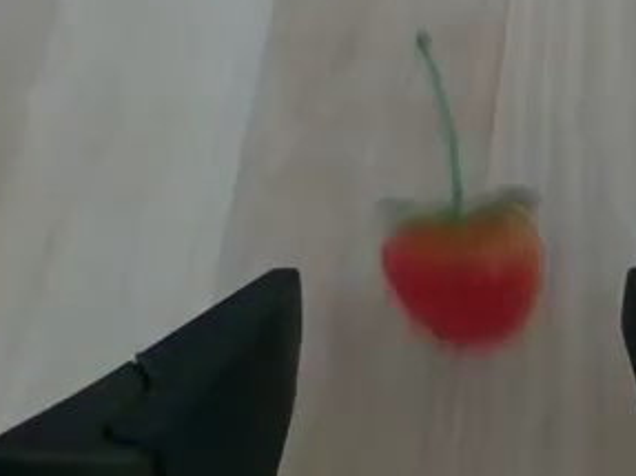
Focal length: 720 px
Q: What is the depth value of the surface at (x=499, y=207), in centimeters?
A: 12.8
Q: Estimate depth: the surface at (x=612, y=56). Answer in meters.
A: 0.130
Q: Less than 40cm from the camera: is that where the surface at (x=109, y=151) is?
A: yes
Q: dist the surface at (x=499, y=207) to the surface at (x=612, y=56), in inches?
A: 1.5
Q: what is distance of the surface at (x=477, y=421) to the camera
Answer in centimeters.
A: 12.4
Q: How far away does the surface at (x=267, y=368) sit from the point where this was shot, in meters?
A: 0.090
